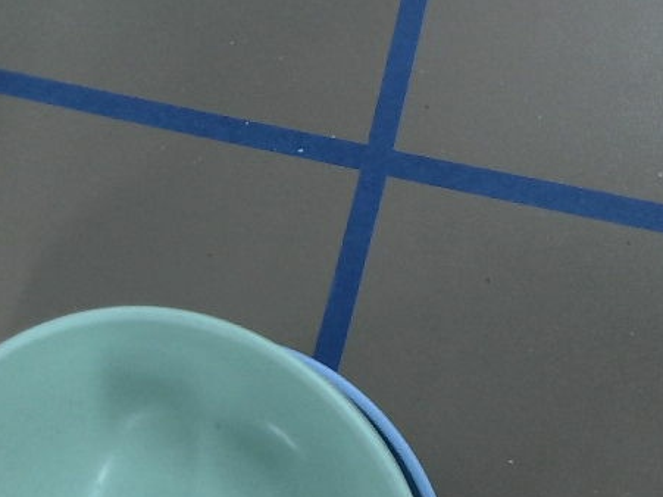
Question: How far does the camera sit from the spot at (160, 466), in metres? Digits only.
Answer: 0.215

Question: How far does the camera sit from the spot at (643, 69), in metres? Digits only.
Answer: 0.237

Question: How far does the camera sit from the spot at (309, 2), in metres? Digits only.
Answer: 0.262

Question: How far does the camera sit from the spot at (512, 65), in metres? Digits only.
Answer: 0.245

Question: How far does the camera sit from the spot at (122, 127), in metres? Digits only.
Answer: 0.267

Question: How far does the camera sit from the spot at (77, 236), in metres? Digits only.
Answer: 0.263

